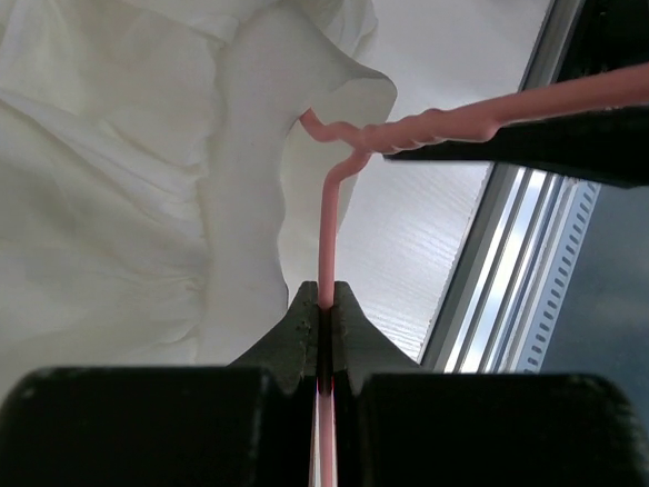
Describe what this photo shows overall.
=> A dark gripper holds a pink cord or wire that is twisted together with another strand. Behind it, gathered white fabric lies on a pale surface. A metal frame or rail with a row of slots runs along the right side.
Need the camera-distance difference: point [440, 208] minus point [285, 70]. (Unit: cm)
=> approximately 9.6 cm
I need to know: is point [62, 75] nearer the camera than point [451, 57] is? True or false?
=> true
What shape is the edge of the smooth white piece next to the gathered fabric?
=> Wavy, with rounded curves
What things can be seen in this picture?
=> Black gripper jaws, pink cord, white fabric, pale surface, slotted metal strip
closer one? the point seen at [106, 172] / point [415, 181]
=> the point seen at [106, 172]
